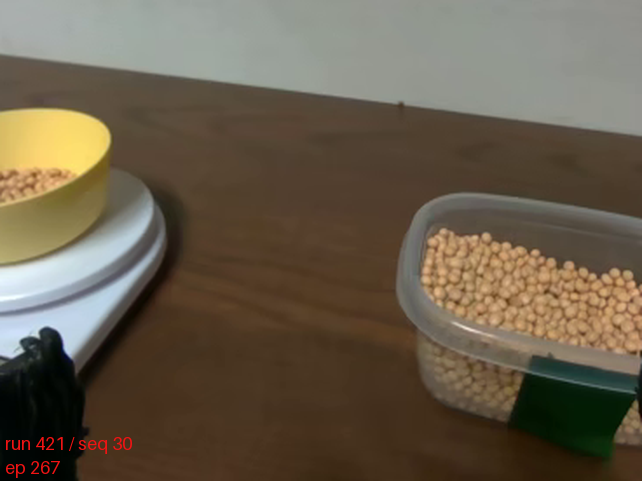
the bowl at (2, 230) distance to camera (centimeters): 28.4
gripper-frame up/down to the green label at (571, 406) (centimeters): 12.3 down
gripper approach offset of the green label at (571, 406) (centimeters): 11.5
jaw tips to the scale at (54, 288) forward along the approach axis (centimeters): 17.6
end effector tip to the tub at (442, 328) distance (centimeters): 15.8
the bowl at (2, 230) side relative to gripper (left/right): left
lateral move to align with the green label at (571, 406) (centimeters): 9.9 right
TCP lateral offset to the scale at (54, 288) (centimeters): 15.6 left
